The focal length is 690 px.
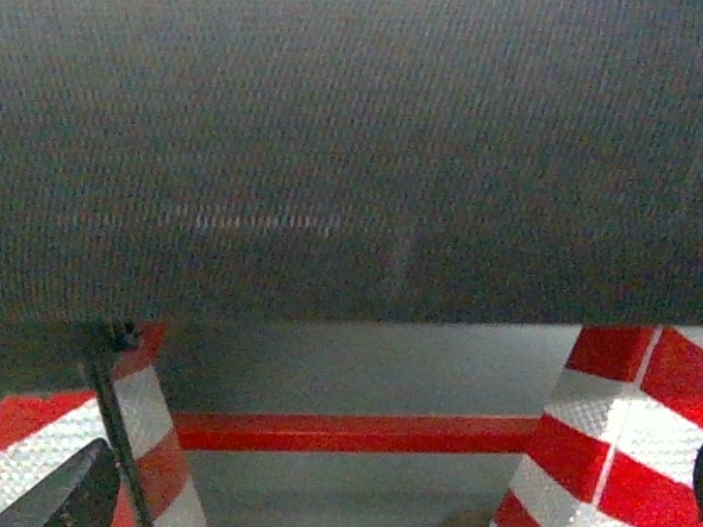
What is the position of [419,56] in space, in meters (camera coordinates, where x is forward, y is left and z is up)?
(0.136, -0.013, 0.040)

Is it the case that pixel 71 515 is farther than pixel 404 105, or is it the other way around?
pixel 404 105

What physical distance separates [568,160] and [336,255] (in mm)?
49

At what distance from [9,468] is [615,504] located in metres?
0.509

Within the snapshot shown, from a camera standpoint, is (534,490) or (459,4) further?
(534,490)

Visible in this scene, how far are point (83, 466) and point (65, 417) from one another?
0.400 m

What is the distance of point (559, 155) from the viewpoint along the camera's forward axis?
0.134 metres

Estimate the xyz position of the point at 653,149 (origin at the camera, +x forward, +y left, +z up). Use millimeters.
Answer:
(135, -59, 22)

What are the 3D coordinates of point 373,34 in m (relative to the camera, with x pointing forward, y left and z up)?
(0.137, -0.004, 0.044)

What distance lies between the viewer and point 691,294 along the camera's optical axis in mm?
147

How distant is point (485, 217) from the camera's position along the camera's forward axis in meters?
0.134

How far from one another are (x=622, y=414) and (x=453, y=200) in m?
0.520

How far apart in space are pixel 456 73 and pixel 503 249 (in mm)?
35

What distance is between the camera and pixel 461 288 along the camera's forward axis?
14.1cm

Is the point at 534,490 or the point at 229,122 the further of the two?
the point at 534,490

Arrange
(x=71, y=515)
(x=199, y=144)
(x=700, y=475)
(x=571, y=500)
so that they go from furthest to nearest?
1. (x=571, y=500)
2. (x=199, y=144)
3. (x=700, y=475)
4. (x=71, y=515)

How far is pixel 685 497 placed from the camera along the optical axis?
612 mm

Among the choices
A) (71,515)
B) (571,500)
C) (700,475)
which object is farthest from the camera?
(571,500)

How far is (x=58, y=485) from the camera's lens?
0.093 m

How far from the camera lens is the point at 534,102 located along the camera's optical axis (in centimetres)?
13.4

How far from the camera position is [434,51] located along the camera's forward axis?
0.447 feet

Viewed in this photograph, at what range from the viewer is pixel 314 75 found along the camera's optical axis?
0.438ft

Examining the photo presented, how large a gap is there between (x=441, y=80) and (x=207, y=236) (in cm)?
5.4
